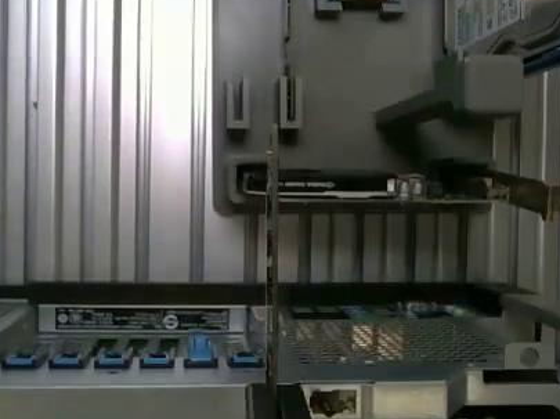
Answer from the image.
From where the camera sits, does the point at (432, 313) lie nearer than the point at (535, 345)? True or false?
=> False.
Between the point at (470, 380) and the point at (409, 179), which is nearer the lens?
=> The point at (470, 380).
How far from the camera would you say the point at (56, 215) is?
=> 37.5 cm.
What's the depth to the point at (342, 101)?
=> 39.8 cm.
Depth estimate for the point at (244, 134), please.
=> 38.7 cm.
